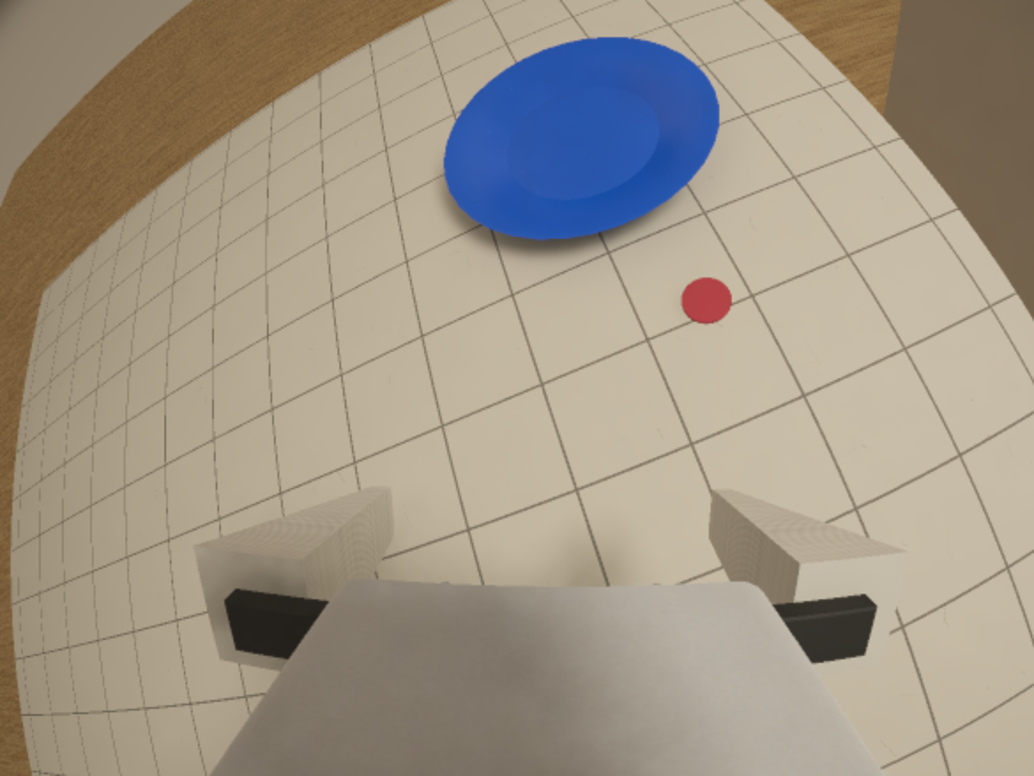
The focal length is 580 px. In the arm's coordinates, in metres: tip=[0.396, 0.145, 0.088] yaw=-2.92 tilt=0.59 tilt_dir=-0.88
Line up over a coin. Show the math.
Coin: at (706, 301)
Spot straight below the gripper: (621, 546)
Error right in the picture ≈ 0.046 m
Error up in the picture ≈ 0.115 m
Picture right, in the arm's axes = (cos(yaw), sin(yaw)) = (cos(-2.92), sin(-2.92)) = (-0.976, -0.220)
Picture up, in the arm's axes = (-sin(yaw), cos(yaw)) = (0.220, -0.976)
Move = error right × picture right + error up × picture up = 0.046 × (-0.976, -0.220) + 0.115 × (0.220, -0.976) = (-0.020, -0.122) m
Goal = tip + move = (0.396, 0.145) + (-0.020, -0.122) = (0.376, 0.023) m
Distance to move = √((-0.020)² + (-0.122)²) = 0.124 m
Lined up before moving (within 0.02 m)? 0.124 ≥ 0.02, so no
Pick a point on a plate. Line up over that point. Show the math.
Plate: at (580, 138)
Spot straight below the gripper: (621, 546)
Error right in the picture ≈ -0.014 m
Error up in the picture ≈ 0.238 m
Picture right, in the arm's axes = (cos(yaw), sin(yaw)) = (cos(-2.92), sin(-2.92)) = (-0.976, -0.220)
Picture up, in the arm's axes = (-sin(yaw), cos(yaw)) = (0.220, -0.976)
Move = error right × picture right + error up × picture up = -0.014 × (-0.976, -0.220) + 0.238 × (0.220, -0.976) = (0.066, -0.229) m
Goal = tip + move = (0.396, 0.145) + (0.066, -0.229) = (0.462, -0.084) m
Distance to move = √(0.066² + (-0.229)²) = 0.238 m
Lined up before moving (within 0.02 m)? 0.238 ≥ 0.02, so no
